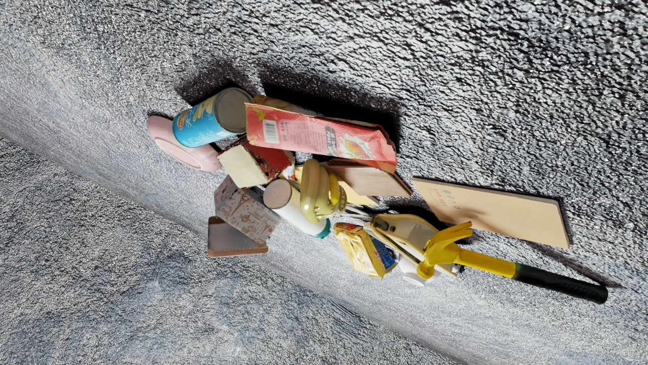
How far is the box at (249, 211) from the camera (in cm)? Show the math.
Edge pixels: (228, 175), (228, 256)
Physical size ≈ 18.5 cm
Size in the image = 256 − 175 = 81 px
Focal length ≈ 460 px
Depth = focal length × physical size ÷ size in the image = 460 × 18.5 ÷ 81 = 105.1 cm
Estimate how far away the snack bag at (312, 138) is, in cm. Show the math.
Edge pixels: (246, 117), (395, 147)
Physical size ≈ 21.0 cm
Size in the image = √((395 − 246)² + (147 − 117)²) = 152 px
Depth = focal length × physical size ÷ size in the image = 460 × 21.0 ÷ 152 = 63.6 cm
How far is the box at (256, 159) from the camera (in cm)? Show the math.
Edge pixels: (217, 158), (295, 158)
Physical size ≈ 13.7 cm
Size in the image = 295 − 217 = 78 px
Depth = focal length × physical size ÷ size in the image = 460 × 13.7 ÷ 78 = 80.8 cm
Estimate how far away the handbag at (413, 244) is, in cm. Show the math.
Edge pixels: (372, 217), (455, 272)
Physical size ≈ 19.2 cm
Size in the image = √((455 − 372)² + (272 − 217)²) = 100 px
Depth = focal length × physical size ÷ size in the image = 460 × 19.2 ÷ 100 = 88.3 cm
